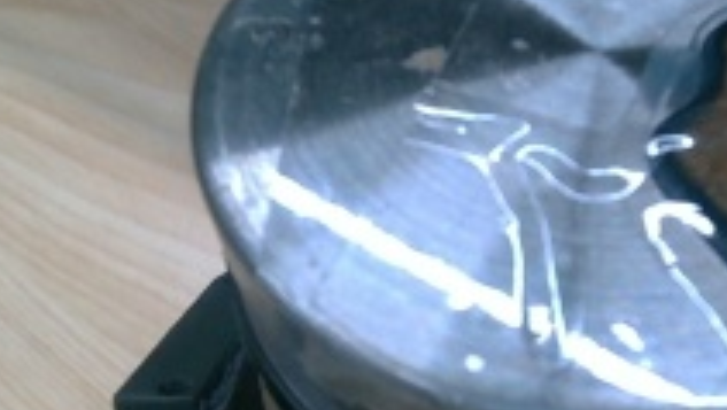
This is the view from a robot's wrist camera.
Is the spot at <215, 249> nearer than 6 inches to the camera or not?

No.

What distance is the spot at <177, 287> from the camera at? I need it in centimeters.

18.9 centimeters.

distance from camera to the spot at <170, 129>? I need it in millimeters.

224 millimeters.

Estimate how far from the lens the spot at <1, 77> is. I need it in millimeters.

242 millimeters.

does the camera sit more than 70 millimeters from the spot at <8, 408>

Yes.

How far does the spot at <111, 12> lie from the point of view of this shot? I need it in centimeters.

26.1 centimeters.

